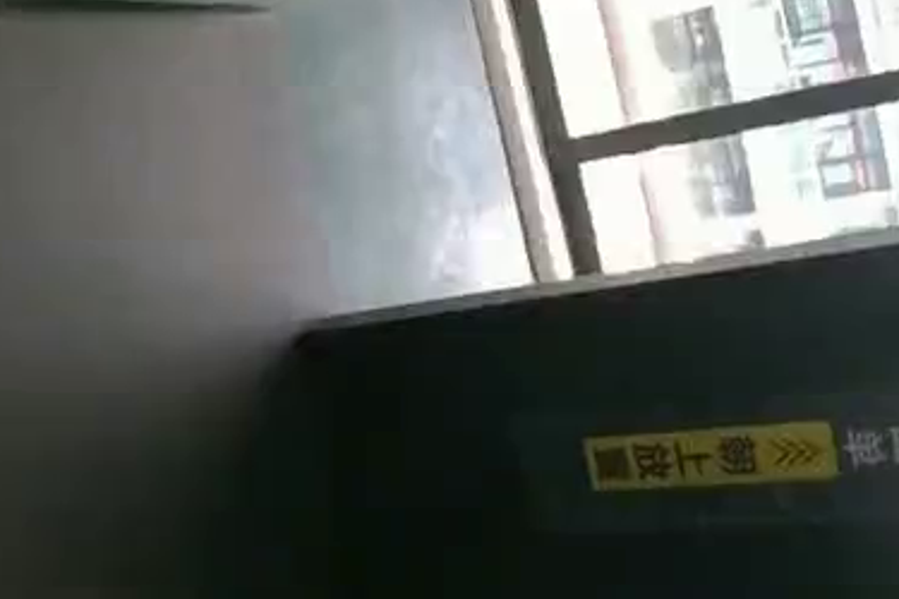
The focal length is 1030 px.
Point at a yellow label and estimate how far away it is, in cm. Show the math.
Position in the image: (732, 456)
Endpoints: (587, 466), (836, 449)
Size in pixels = sqrt((836 - 587)**2 + (466 - 449)**2) = 250 px
Real size ~ 8.6 cm
Distance from the camera = focal length * real size / size in pixels = 1030 * 8.6 / 250 = 35.4 cm
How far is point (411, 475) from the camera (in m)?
0.409
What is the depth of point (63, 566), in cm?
28.2
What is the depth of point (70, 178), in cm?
32.1
